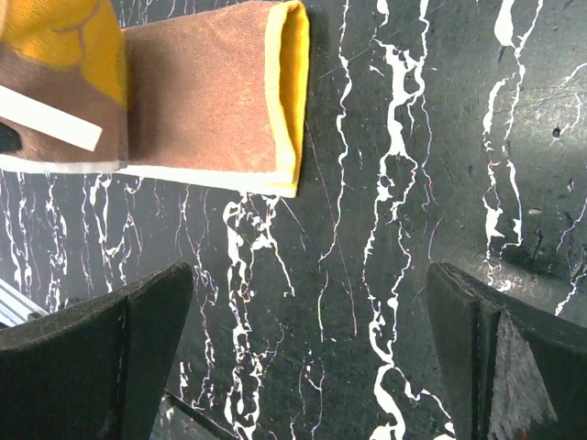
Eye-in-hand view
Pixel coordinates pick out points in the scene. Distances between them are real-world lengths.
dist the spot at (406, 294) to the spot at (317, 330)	0.08 m
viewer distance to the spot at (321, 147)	0.26 m
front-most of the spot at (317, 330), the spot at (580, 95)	the spot at (580, 95)
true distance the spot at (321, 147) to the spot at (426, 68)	0.08 m
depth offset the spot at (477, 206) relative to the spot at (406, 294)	-0.03 m
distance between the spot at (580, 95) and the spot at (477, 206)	0.07 m
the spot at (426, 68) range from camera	0.21 m
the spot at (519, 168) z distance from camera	0.19 m
